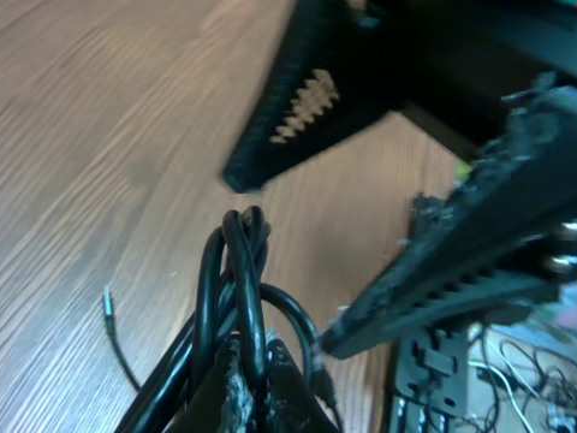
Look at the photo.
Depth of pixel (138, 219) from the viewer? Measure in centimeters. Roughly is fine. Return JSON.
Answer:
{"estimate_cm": 39}
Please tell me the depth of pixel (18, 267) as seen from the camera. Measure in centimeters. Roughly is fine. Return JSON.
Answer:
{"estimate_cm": 33}
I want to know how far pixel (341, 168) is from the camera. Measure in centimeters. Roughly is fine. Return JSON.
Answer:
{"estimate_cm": 51}
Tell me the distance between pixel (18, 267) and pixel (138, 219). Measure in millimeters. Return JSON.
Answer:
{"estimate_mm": 115}
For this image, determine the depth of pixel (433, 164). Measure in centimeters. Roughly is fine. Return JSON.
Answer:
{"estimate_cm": 56}
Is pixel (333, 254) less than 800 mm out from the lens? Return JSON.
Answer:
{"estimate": true}
